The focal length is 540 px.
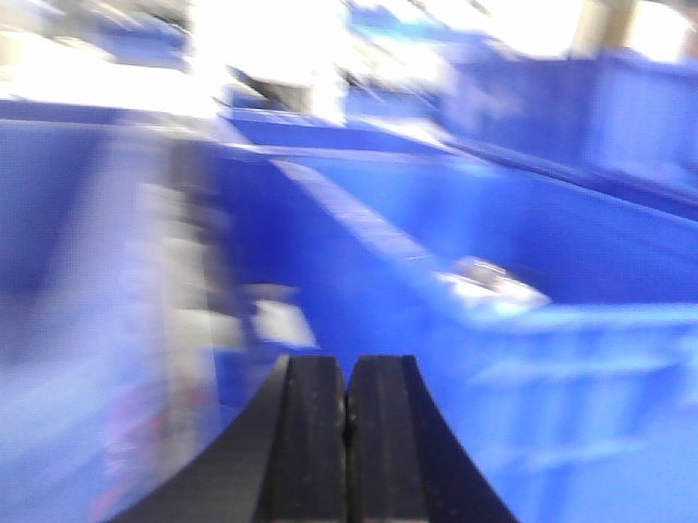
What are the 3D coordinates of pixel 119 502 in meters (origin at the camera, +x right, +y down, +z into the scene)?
(-0.081, 0.099, 0.202)

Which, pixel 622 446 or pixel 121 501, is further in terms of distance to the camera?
pixel 622 446

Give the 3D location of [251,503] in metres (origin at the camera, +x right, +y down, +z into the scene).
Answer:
(-0.011, 0.033, 0.068)

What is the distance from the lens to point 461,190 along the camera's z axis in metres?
0.684

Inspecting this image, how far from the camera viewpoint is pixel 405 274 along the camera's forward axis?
0.917 feet

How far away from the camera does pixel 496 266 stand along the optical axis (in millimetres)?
680

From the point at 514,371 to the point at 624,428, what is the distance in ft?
0.251

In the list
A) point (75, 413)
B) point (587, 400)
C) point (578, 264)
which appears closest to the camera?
point (75, 413)

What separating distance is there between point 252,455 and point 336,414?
0.78 inches

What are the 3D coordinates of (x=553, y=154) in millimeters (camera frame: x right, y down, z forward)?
(321, -124, 797)

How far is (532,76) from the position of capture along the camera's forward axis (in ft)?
2.692

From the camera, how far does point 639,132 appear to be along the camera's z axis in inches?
30.25

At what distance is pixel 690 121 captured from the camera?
0.795 meters

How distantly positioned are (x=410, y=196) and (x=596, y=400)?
0.436 meters

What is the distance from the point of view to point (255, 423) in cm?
8.8

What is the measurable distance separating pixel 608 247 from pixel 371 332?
0.324 metres

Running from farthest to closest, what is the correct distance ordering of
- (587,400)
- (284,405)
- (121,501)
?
(587,400)
(121,501)
(284,405)

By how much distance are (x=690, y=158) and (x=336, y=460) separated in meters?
0.912

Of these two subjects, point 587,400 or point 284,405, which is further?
point 587,400

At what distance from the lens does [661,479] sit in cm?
28.1

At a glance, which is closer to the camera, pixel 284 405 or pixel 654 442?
pixel 284 405

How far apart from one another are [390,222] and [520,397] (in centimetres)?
43.9

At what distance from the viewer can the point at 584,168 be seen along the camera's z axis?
767mm
